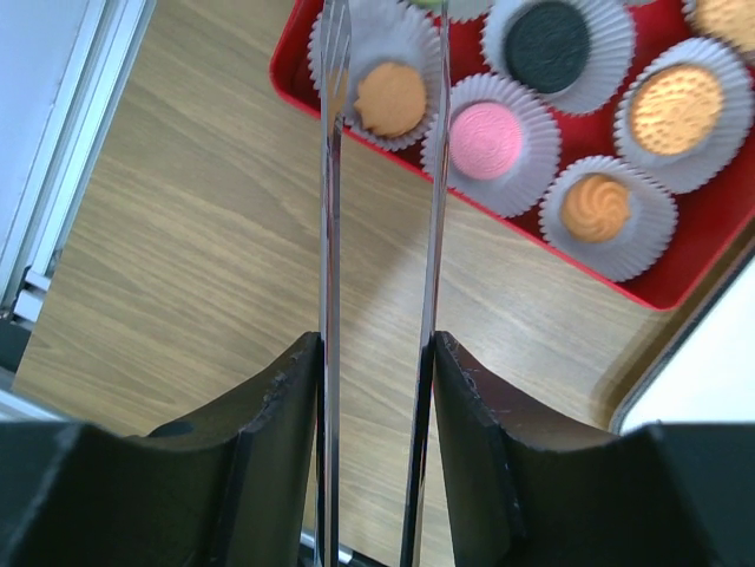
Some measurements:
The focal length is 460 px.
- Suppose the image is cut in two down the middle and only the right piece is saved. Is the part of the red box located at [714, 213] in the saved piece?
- yes
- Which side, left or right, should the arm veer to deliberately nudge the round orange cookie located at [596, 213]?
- right
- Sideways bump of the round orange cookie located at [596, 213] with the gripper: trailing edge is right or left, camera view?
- left
